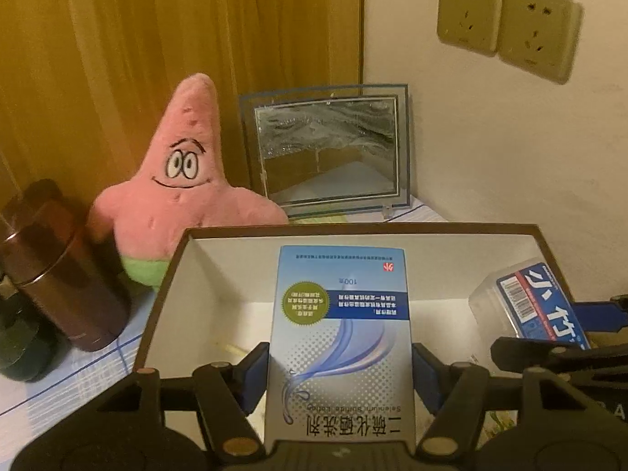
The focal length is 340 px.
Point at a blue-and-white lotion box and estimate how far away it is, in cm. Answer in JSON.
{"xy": [341, 339], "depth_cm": 14.1}
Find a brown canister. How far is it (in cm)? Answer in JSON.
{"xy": [64, 270], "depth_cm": 26.6}
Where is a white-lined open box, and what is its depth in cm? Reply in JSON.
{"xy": [168, 292], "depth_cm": 25.8}
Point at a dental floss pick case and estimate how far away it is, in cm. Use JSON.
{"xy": [527, 297], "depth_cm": 16.8}
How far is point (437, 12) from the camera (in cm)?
30.7
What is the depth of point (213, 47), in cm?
31.4
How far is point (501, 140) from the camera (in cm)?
33.8
